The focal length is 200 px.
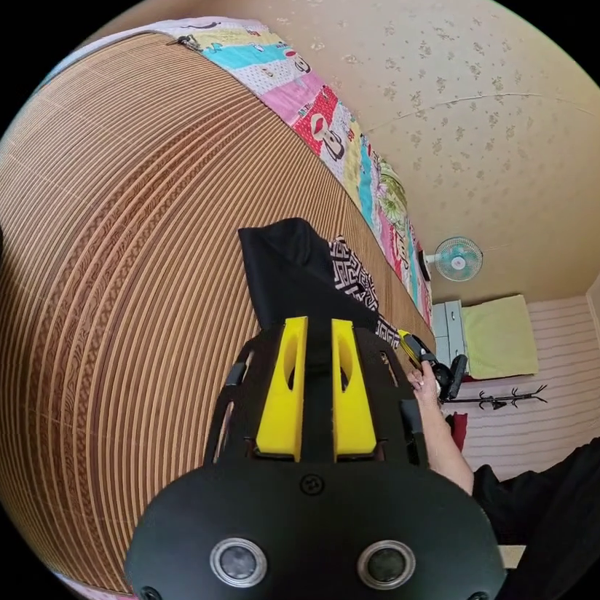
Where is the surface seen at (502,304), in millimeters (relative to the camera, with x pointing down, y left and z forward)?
(-36, -2535, 1773)

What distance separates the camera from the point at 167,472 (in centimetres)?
14.2

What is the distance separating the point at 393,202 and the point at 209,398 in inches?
48.00

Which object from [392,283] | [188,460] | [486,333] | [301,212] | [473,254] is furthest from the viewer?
[486,333]

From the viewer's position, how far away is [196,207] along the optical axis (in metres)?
0.240

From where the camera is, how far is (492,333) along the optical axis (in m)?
1.751

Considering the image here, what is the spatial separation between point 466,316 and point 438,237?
1253 mm

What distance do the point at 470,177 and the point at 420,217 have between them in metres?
0.539

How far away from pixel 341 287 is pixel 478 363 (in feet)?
8.241

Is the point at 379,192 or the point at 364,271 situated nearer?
the point at 364,271

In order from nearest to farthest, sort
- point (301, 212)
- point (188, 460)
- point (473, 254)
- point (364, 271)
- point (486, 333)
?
point (188, 460) → point (301, 212) → point (364, 271) → point (473, 254) → point (486, 333)

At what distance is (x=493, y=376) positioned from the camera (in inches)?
61.04

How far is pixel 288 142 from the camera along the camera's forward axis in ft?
1.352

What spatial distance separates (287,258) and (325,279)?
0.320 feet

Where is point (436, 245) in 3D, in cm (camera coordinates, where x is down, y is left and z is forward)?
(-55.3, -127.3, 164.7)

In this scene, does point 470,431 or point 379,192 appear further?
point 470,431

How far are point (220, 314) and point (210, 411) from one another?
0.374 feet

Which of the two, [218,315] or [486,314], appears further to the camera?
[486,314]

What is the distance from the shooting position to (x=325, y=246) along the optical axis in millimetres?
396

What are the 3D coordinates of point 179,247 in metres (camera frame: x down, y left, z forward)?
(-0.064, 0.142, 0.218)

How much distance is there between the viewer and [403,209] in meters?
1.081

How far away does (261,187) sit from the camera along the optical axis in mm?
328

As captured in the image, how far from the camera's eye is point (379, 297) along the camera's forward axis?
2.147ft
